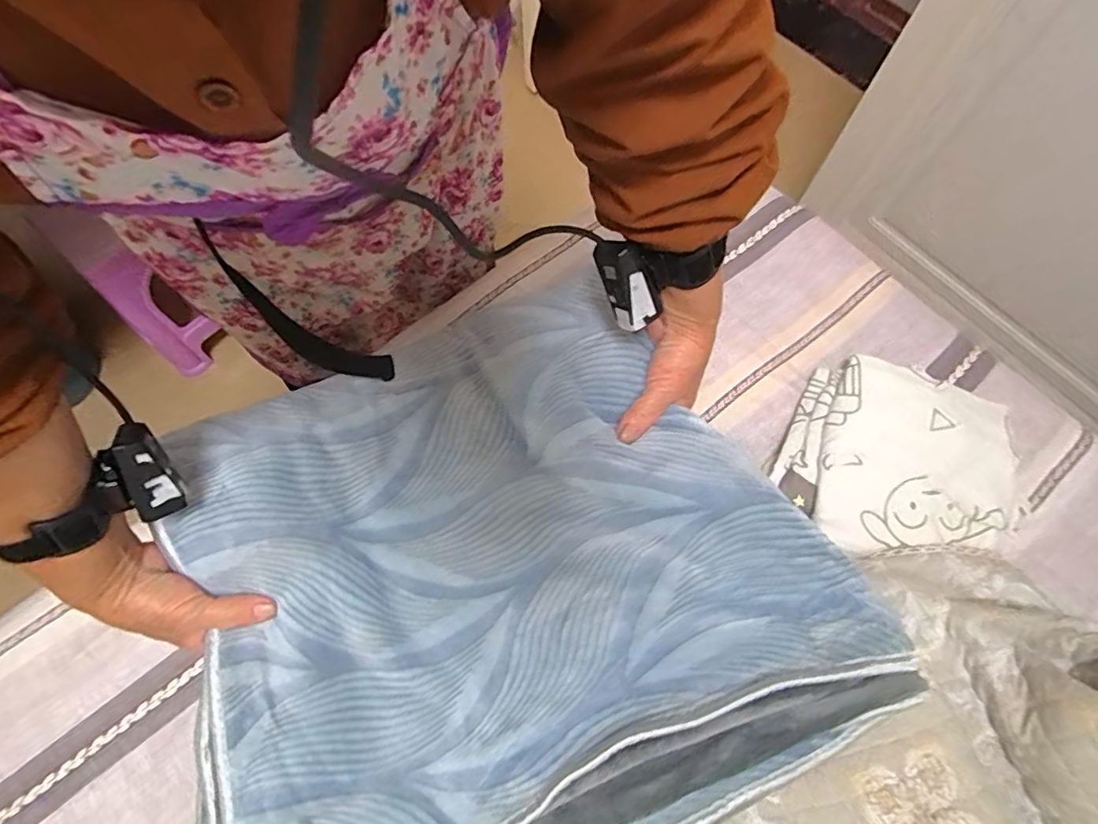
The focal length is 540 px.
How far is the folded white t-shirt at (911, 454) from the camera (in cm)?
55.0
